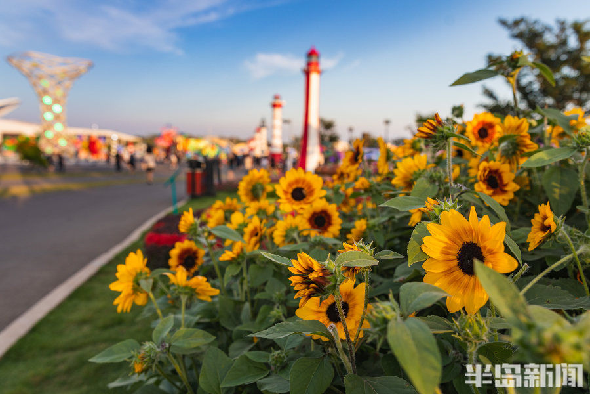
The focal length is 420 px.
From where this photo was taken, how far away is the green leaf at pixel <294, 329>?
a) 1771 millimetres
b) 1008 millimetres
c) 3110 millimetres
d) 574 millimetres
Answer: d)
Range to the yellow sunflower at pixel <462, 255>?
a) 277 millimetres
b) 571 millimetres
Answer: b)
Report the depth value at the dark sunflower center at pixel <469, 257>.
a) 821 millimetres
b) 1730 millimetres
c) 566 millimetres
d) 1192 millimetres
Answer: c)
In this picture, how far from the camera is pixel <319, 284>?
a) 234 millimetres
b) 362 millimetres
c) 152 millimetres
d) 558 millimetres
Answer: d)
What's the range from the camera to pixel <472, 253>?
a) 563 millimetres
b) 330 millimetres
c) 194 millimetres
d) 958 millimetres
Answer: a)
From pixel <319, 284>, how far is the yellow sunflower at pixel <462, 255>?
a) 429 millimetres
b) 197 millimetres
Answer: b)
